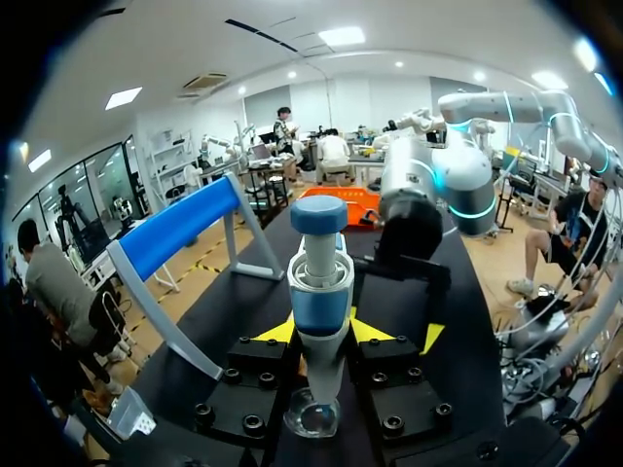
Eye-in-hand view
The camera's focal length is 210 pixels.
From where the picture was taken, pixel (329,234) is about 70 mm away.
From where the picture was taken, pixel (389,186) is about 290 mm away.
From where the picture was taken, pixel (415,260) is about 236 mm away.
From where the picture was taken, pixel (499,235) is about 1809 mm away.
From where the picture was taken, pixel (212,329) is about 377 mm away.
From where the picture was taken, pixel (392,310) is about 388 mm away.
